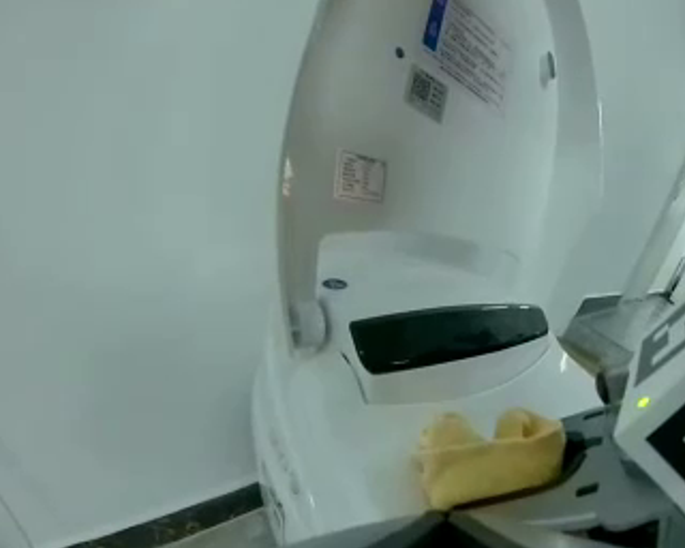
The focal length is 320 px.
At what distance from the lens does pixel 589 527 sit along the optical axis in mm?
72

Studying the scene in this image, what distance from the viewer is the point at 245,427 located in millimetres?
477

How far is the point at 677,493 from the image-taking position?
47mm

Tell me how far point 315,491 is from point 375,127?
0.283 m

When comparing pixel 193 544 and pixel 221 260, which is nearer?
pixel 221 260

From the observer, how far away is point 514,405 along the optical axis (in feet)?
0.894

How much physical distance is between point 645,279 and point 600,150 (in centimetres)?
250.9

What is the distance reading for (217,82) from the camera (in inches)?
13.15

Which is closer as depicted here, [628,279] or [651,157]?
[651,157]

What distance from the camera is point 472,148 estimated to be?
338 mm

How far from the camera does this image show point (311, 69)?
239 mm

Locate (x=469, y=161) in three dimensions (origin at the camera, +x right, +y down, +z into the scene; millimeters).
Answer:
(132, -129, 339)

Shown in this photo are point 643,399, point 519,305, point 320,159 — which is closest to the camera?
point 643,399

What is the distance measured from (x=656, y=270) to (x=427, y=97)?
3107mm

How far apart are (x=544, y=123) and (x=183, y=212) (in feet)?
1.531

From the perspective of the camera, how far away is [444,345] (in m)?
0.255

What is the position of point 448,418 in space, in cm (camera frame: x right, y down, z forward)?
(6.5, 9.2, 18.3)

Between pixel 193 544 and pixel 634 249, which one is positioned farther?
pixel 634 249

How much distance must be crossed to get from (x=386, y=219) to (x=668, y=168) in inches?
74.48

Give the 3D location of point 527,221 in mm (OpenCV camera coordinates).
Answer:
(253, -85, 413)

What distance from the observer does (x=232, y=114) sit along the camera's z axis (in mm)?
354

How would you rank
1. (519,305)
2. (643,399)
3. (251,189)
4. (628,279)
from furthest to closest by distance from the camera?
(628,279), (251,189), (519,305), (643,399)

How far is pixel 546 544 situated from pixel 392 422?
0.162 m
